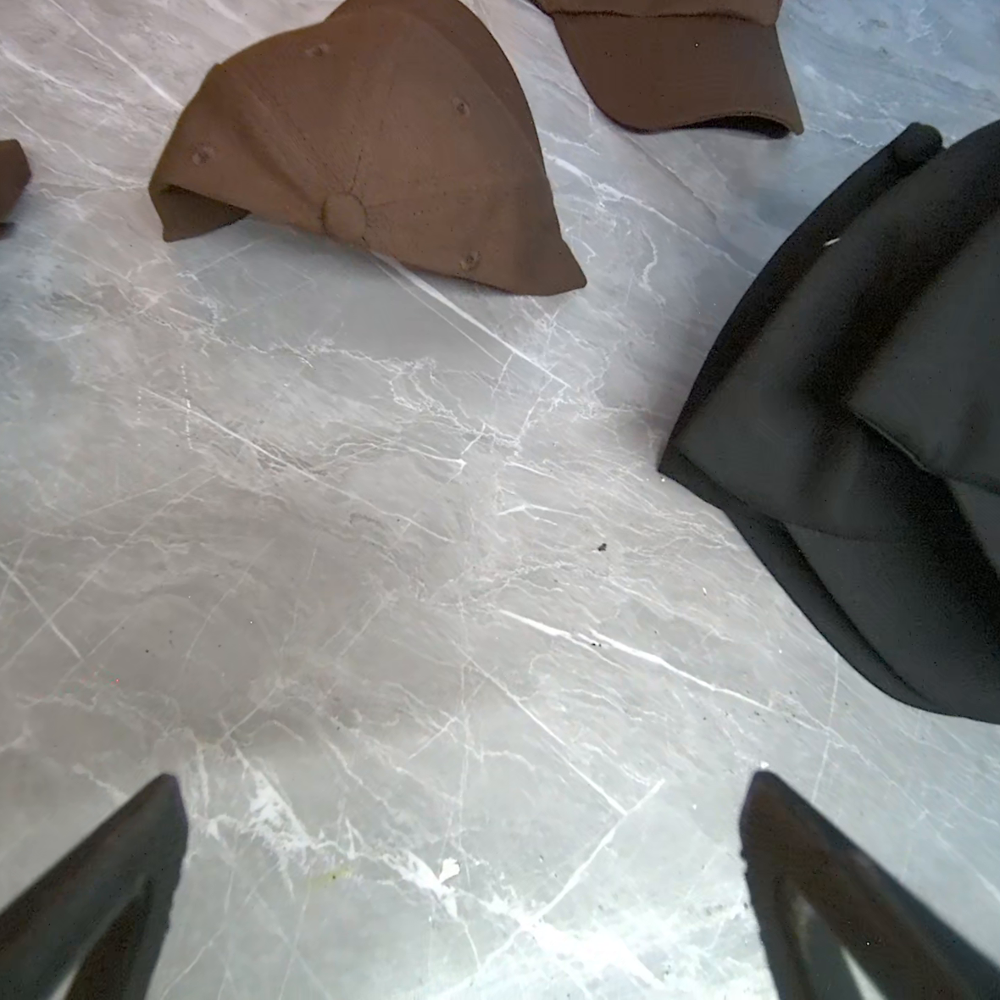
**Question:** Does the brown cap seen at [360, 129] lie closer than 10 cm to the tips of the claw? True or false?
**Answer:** false

